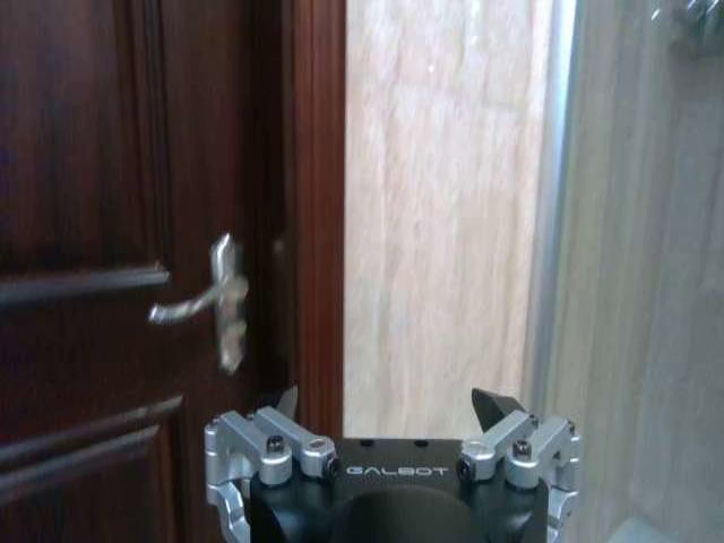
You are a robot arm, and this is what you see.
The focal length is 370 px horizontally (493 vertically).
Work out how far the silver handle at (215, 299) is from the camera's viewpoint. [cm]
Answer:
Depth: 47.0 centimetres.
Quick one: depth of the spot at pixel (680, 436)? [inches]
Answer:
It's 51.7 inches away.
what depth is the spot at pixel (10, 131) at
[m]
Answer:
About 0.379 metres from the camera.
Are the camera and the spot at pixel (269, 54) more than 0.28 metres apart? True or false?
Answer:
true
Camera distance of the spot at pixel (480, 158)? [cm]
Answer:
Maybe 65.7 centimetres.
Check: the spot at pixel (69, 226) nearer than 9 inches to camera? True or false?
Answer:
false
